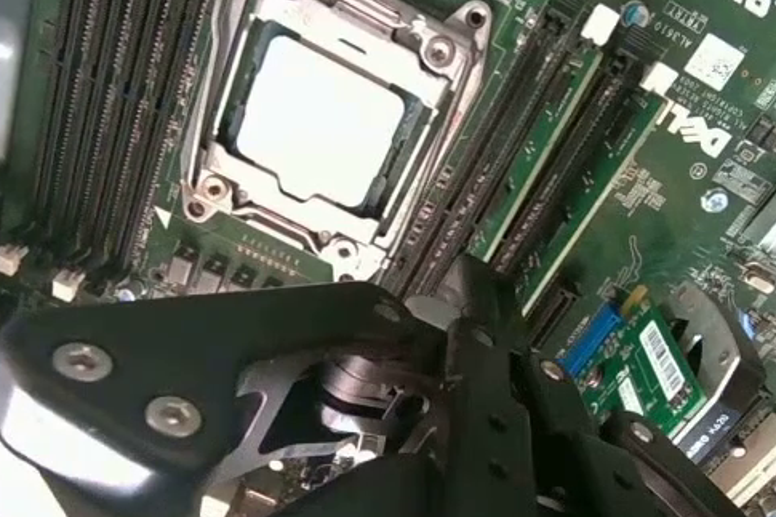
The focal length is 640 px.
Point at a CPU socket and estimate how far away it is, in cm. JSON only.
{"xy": [338, 96], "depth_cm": 18.6}
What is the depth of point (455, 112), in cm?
19.1
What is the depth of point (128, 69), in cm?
19.2
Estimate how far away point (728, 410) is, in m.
0.16
